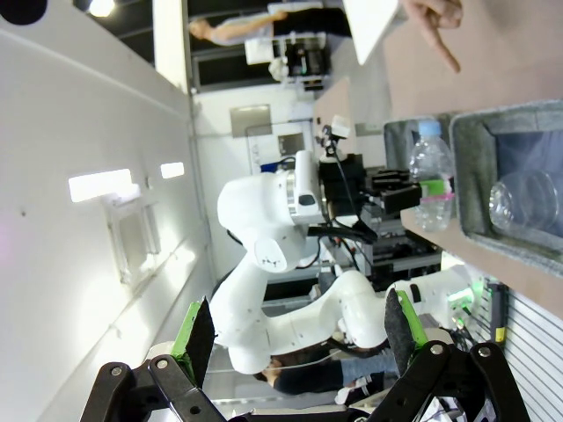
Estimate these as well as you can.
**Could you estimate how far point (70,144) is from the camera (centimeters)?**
193.0 centimeters.

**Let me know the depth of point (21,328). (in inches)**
47.5 inches.

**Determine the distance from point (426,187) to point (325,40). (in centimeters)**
509.0 centimeters.

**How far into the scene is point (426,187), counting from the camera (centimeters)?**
42.8 centimeters.

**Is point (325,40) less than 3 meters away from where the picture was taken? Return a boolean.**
False

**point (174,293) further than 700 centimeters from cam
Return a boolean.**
False

